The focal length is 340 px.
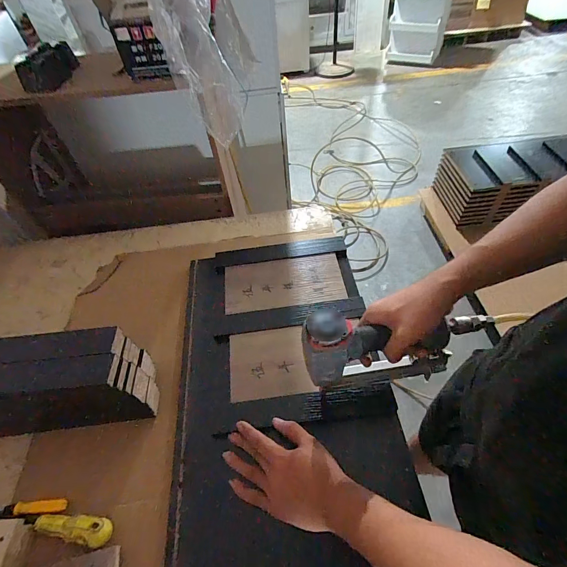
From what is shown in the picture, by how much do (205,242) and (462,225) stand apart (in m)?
1.438

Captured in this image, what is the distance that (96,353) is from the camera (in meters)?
0.500

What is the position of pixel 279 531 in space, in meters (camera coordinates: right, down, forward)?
(-0.006, 0.365, 0.494)

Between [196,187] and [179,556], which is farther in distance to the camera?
[196,187]

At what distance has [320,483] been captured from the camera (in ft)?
1.456

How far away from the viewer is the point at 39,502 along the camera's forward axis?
51.6 centimetres

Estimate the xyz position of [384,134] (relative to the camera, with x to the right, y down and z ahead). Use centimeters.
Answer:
(78.0, -115.3, 260.3)

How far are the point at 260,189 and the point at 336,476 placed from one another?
1283 millimetres

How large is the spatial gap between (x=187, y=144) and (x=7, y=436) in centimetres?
92.3

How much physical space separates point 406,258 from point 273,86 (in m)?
1.136

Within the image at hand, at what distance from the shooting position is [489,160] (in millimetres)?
1731

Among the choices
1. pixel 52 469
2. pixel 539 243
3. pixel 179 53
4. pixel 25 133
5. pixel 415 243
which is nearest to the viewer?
pixel 539 243

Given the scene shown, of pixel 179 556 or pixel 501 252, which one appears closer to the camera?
pixel 501 252

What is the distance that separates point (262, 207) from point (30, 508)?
4.311ft

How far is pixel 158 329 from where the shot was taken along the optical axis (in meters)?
0.684

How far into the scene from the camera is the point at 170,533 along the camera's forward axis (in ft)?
1.608

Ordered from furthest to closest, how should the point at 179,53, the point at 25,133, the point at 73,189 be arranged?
the point at 73,189
the point at 25,133
the point at 179,53

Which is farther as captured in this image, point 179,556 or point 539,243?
point 179,556

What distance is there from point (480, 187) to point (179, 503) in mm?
1829

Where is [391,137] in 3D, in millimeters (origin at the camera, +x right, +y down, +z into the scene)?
(827, -1121, 2586)

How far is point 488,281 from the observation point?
17.01 inches

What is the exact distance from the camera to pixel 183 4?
652 millimetres

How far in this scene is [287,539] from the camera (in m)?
0.489
